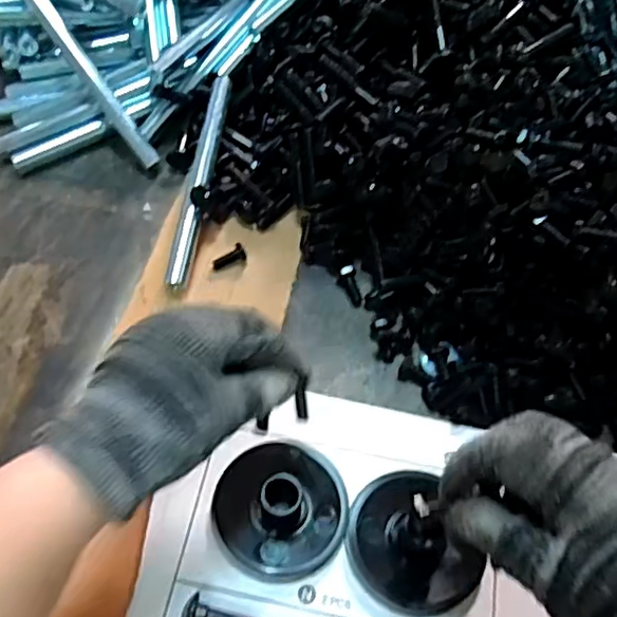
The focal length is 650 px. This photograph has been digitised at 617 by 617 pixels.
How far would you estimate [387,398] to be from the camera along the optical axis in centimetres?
40.0

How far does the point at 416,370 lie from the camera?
16.14 inches

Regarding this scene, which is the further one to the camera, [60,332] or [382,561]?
[60,332]

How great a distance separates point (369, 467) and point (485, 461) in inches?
4.00

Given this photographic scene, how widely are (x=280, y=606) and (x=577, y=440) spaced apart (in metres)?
0.165

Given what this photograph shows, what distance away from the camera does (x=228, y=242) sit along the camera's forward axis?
467 millimetres

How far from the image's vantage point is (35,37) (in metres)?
0.518

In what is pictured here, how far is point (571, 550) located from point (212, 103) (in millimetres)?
388

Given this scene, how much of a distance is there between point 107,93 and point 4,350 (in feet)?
0.708

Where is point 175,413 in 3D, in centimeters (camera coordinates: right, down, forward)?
(-5.3, 4.2, 25.7)

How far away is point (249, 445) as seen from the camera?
363 millimetres

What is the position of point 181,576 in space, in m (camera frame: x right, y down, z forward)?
(-0.066, 0.138, 0.327)

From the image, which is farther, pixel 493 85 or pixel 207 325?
pixel 493 85

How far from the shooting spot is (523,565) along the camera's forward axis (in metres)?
0.253

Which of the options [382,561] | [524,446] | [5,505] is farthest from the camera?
[382,561]

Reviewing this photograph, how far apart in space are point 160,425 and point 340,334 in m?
0.191

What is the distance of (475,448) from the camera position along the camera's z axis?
0.272 meters

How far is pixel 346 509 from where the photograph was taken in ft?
1.136

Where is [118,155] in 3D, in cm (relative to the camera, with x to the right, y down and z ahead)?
(-15.2, -12.2, 51.5)

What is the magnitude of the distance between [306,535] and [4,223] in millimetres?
317

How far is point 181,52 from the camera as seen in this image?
1.674ft

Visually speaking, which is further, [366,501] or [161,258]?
[161,258]

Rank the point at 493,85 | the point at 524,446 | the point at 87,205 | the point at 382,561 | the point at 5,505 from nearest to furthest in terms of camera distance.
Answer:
the point at 5,505 < the point at 524,446 < the point at 382,561 < the point at 493,85 < the point at 87,205
